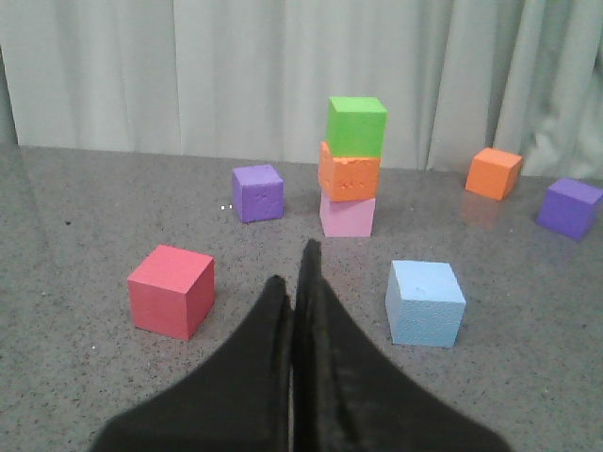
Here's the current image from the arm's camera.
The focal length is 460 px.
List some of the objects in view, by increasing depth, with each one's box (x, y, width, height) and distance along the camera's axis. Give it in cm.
pink cube: [127, 245, 88, 95], 42.3 cm
light blue cube: [385, 260, 80, 87], 43.5 cm
green cube: [327, 97, 60, 61], 54.8 cm
orange cube: [318, 141, 63, 61], 57.1 cm
pink cube: [319, 191, 57, 46], 61.1 cm
purple cube: [232, 165, 53, 58], 62.5 cm
purple cube: [537, 178, 66, 62], 64.5 cm
orange cube: [465, 148, 58, 53], 73.5 cm

